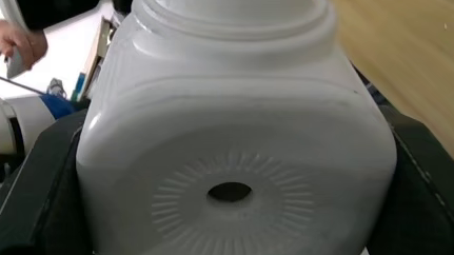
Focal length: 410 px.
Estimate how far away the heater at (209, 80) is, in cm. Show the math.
True size ≈ 4.7 cm
Endpoints: (81, 131), (335, 31)
Size in the image = √((335 - 81)² + (131 - 31)²) = 273 px
Depth = focal length · true size / size in the image = 410 · 4.7 / 273 = 7.1 cm
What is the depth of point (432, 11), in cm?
40.0
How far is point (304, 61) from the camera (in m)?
0.07
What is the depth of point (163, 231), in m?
0.08
